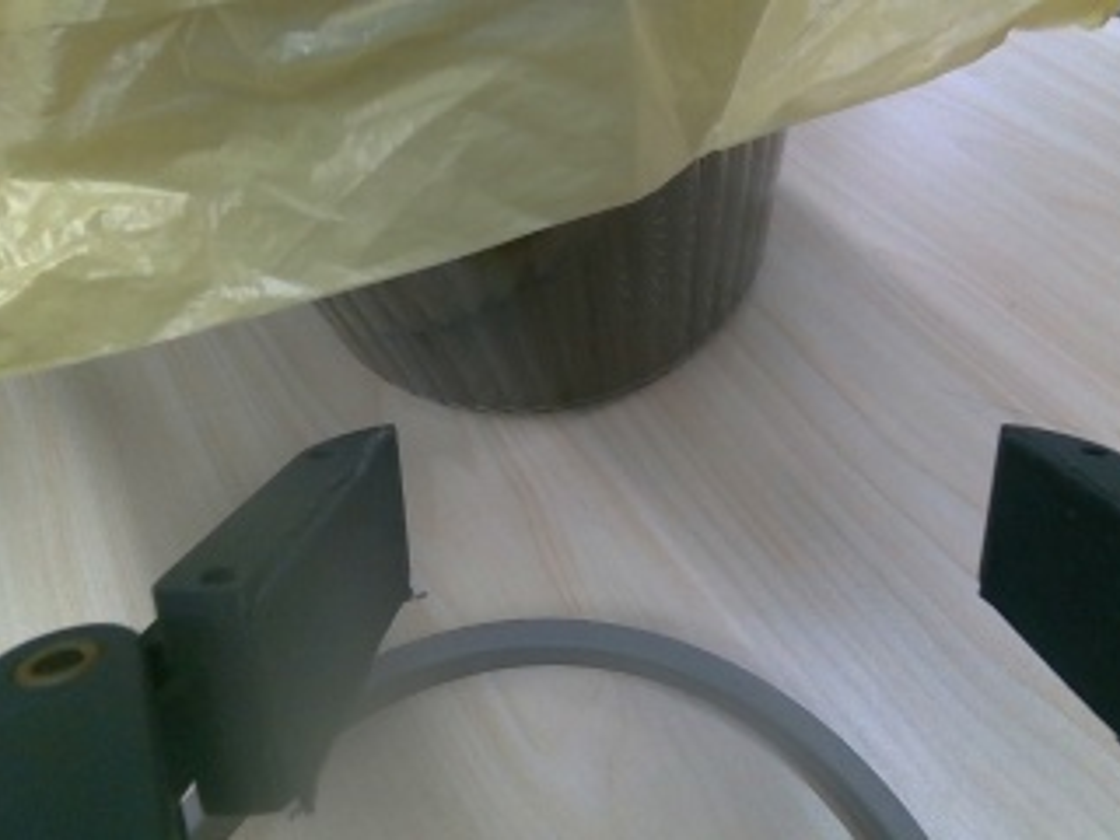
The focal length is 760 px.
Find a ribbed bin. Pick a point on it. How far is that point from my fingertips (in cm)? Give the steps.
Where the fingertips would meet: pixel (685, 462), depth: about 11.2 cm
Ribbed bin: pixel (530, 327), depth: about 21.6 cm
Forward = object depth - fingertip depth = 21.6 - 11.2 = 10.4 cm
Right of the fingertips: about -3.6 cm
Down from the fingertips: about -3.2 cm
Total distance = sqrt(forward^2 + right^2 + down^2) = sqrt(10.4^2 + (-3.6)^2 + (-3.2)^2) = 11.5 cm
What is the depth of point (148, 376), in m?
0.28
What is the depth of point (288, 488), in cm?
8.4
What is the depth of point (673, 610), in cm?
21.4
